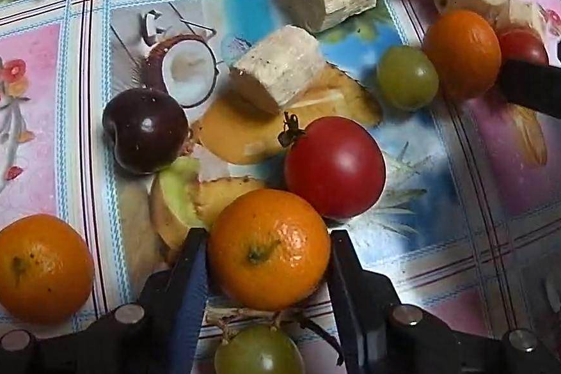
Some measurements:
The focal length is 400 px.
Q1. Looking at this picture, how long is the pale chunk located at (285, 61)?
A) 1.5 centimetres
B) 3.2 centimetres
A1. B

Q2. Not the length, the width: how wide is the pale chunk located at (285, 61)? Report lengths in cm.
A2. 2.1 centimetres

Q3. gripper aperture needed for the orange located at (267, 240)?
A) 6.5 centimetres
B) 12.7 centimetres
C) 25.1 centimetres
D) 3.3 centimetres
A3. D

